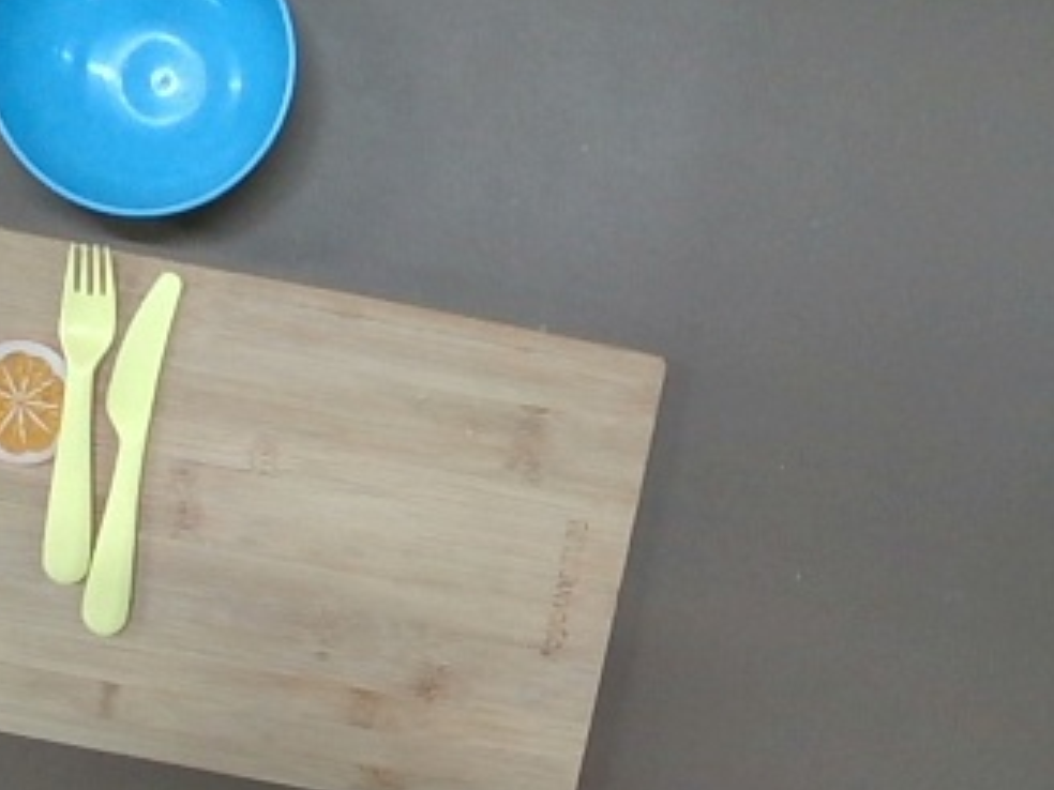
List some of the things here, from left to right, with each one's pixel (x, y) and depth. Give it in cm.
1. yellow fork: [88, 306]; 57.6 cm
2. yellow knife: [136, 364]; 57.9 cm

